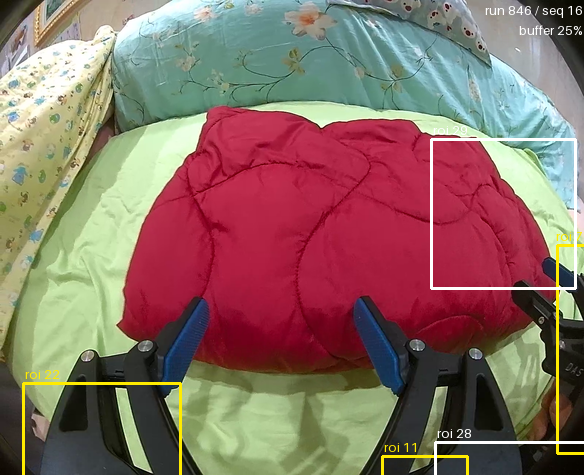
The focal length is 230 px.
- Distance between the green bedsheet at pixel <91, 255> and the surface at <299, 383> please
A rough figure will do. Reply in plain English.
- distance from the green bedsheet at pixel <91, 255> to the surface at <299, 383> is roughly 33 centimetres
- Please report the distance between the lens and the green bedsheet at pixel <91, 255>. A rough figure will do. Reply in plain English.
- In this image, the depth of the green bedsheet at pixel <91, 255> is roughly 25 centimetres.
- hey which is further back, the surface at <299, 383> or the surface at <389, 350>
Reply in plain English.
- Between the surface at <299, 383> and the surface at <389, 350>, the object deeper in the scene is the surface at <299, 383>.
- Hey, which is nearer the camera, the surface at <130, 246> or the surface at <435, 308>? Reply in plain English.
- For the surface at <130, 246> versus the surface at <435, 308>, closer to the camera is the surface at <435, 308>.
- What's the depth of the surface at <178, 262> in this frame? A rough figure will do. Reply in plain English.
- Along the camera's viewing axis, the surface at <178, 262> is 15 centimetres out.
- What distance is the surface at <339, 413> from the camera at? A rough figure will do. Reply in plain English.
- The z-distance from the camera to the surface at <339, 413> is 14 centimetres.
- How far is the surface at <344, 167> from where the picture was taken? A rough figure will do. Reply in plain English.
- Measured from the camera, the surface at <344, 167> is 19 centimetres away.
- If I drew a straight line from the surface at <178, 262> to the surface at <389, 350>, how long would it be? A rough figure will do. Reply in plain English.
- Going straight from the surface at <178, 262> to the surface at <389, 350> covers 14 centimetres.
